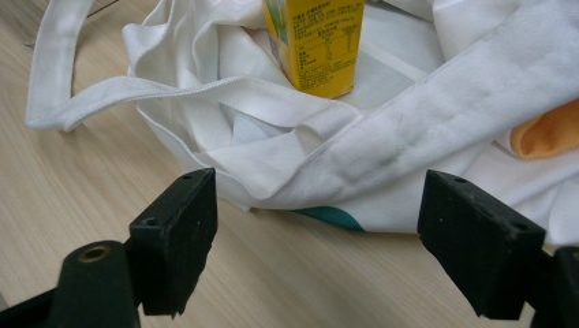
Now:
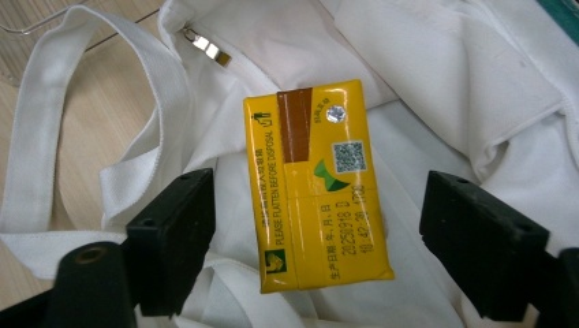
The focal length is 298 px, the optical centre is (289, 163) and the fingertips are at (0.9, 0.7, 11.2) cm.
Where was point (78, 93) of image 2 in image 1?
[87, 45]
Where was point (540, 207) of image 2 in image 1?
out of view
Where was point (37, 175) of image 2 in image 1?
[55, 98]
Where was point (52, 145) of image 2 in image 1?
[67, 79]
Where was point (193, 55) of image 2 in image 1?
out of view
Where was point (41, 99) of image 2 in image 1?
[56, 44]
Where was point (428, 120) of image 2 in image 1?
out of view
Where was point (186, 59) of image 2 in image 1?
out of view
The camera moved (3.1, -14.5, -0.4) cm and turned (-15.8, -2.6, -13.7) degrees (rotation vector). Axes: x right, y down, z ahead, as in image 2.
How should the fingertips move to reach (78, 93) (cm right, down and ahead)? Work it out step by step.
Match in image 1: (87, 45)
Lens distortion: small
With the camera's turn undone = (87, 45) rotated by (15.8, 2.6, 13.7) degrees = (119, -113)
Shift in y = -113 − 93 = -206 px
Pixels from centre = -113 − 163 = -276 px
Depth = (focal length × move down − pixels from centre × move ahead) ÷ shift = (298 × (-14.5) − (-276) × (-0.4)) ÷ (-206) = (-4321 − 110.4) ÷ (-206) = -4431.4 ÷ (-206) = 21.5 cm
Right of the camera ≈ -15.4 cm
Down from the camera ≈ -5.1 cm
Offset = (right, down, depth) − fingertips = (-15.4, -5.1, 21.5) − (0.9, 0.7, 11.2) = (-16.3, -5.8, 10.3) cm
Between the fingers? no
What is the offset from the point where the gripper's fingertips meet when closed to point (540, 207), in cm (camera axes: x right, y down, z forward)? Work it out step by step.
Match in image 1: out of view, so can't triangulate
Depth ≈ 15.4 cm
Right of the camera = (x − centre x) × depth ÷ focal length = (540 − 289) × 15.4 ÷ 298 = 13.0 cm
Down from the camera = (y − centre y) × depth ÷ focal length = (207 − 163) × 15.4 ÷ 298 = 2.3 cm
Offset = (right, down, depth) − fingertips = (13.0, 2.3, 15.4) − (0.9, 0.7, 11.2) = (12.1, 1.6, 4.2) cm
Between the fingers? no
